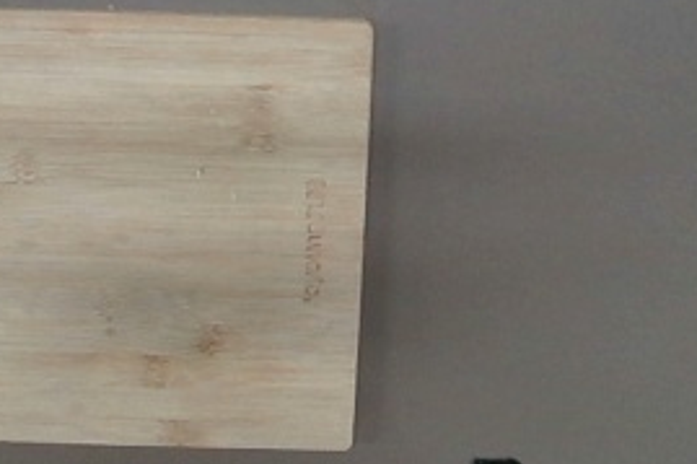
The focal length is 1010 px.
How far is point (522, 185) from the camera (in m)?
0.545
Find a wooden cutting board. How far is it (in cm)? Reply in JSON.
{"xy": [154, 221], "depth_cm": 53.9}
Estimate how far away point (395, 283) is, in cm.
55.6
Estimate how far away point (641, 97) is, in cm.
53.7
